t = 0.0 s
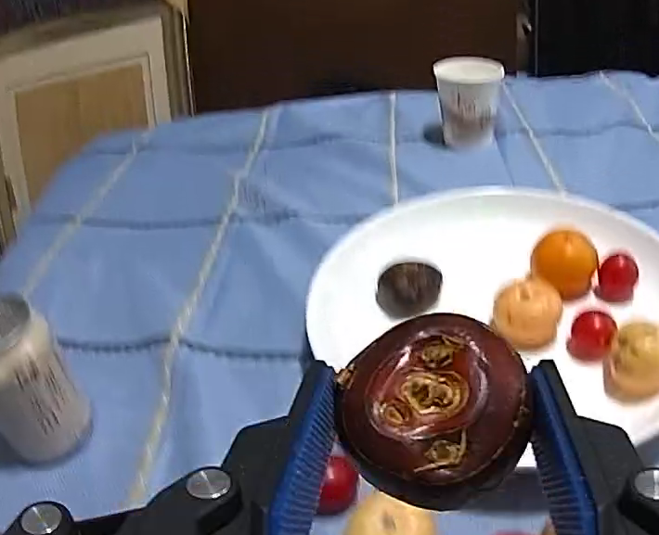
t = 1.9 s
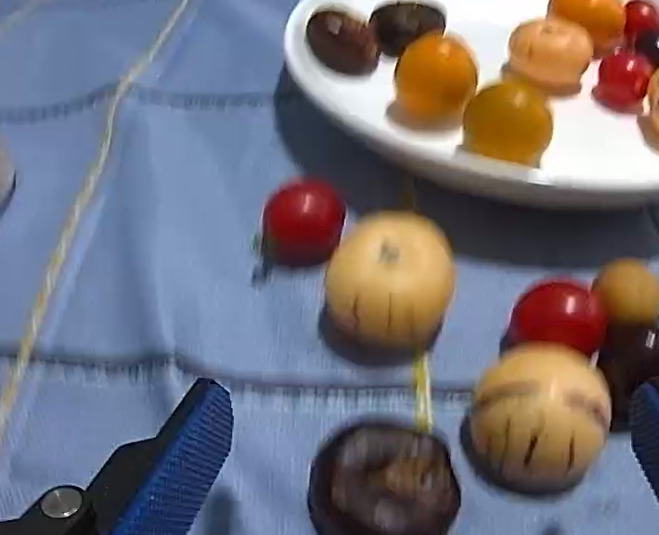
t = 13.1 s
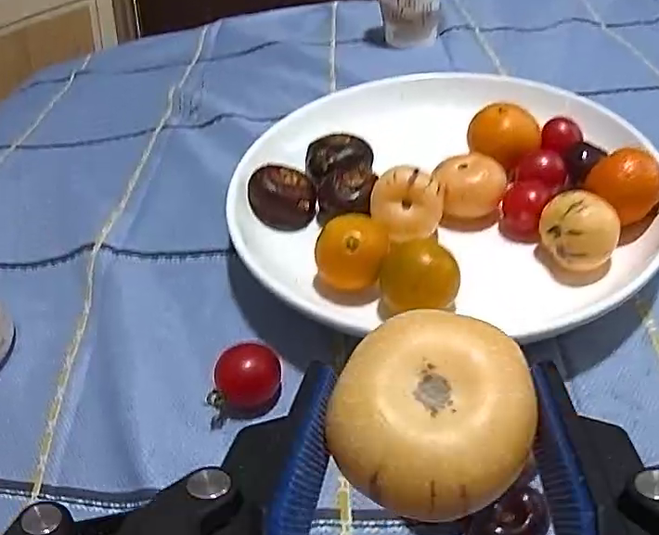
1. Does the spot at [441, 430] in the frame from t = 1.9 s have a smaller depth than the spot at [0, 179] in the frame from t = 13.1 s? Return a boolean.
true
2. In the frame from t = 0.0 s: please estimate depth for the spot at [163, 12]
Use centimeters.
123.8
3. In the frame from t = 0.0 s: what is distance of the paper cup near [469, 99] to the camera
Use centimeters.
54.0
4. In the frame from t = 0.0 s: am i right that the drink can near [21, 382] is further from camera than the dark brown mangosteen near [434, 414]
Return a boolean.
true
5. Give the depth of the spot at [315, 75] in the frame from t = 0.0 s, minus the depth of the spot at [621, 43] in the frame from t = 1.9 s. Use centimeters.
106.2
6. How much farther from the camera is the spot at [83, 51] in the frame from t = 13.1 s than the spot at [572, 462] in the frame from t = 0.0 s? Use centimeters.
114.6
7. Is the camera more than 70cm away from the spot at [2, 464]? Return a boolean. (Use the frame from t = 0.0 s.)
false
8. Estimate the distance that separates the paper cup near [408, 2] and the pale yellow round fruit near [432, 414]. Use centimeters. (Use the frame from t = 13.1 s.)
49.5
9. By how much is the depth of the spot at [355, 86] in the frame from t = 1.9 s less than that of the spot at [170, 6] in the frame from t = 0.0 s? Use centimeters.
96.6
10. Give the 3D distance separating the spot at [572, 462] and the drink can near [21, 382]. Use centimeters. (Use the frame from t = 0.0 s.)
28.9
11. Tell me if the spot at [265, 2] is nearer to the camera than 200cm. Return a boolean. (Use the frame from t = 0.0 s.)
true
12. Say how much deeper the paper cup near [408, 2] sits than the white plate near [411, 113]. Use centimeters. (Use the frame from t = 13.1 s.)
10.5
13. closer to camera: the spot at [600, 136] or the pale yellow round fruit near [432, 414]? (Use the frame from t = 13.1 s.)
pale yellow round fruit near [432, 414]
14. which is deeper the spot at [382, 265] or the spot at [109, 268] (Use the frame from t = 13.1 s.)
spot at [109, 268]
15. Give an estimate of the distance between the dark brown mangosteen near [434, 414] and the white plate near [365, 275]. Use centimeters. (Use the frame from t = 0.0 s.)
28.8
